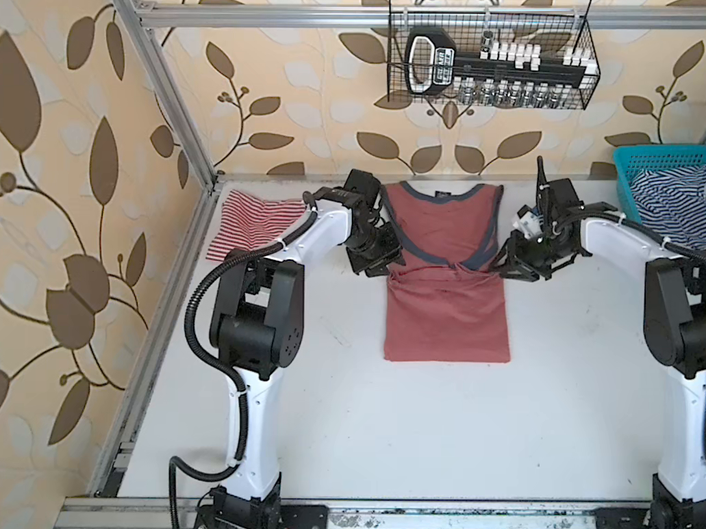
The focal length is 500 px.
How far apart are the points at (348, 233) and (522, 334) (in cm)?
41.8
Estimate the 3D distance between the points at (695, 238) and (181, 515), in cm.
109.7
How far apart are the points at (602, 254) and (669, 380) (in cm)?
19.1
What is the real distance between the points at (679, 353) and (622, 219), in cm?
20.6
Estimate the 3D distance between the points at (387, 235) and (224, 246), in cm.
38.0
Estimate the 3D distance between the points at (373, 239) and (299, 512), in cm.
44.0
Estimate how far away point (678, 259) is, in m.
0.606
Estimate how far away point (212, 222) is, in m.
1.153
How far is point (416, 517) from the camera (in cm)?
78.3
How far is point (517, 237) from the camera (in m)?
0.928
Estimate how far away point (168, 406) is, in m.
0.883
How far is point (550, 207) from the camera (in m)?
0.879
